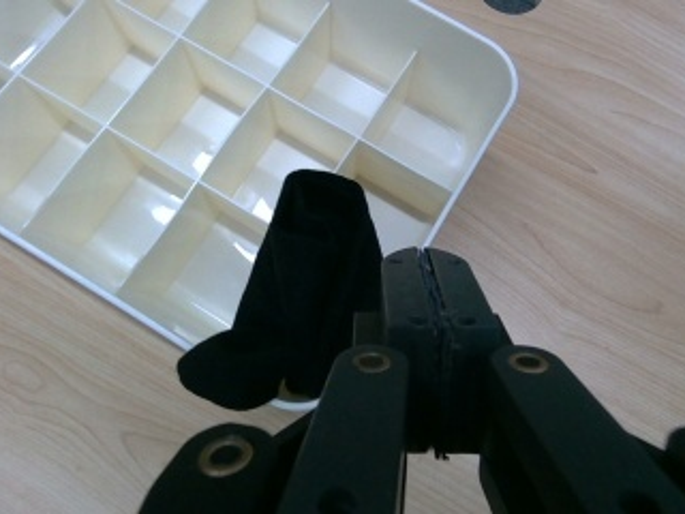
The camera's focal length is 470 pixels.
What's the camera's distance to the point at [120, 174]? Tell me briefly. Its depth is about 11.0 inches.
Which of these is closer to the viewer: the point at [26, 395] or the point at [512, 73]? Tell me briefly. The point at [512, 73], I think.
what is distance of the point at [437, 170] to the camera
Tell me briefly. The camera is 11.3 inches from the point at [437, 170].
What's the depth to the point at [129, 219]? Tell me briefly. About 11.3 inches from the camera.
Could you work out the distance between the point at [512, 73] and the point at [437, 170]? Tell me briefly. It's about 3.2 inches.
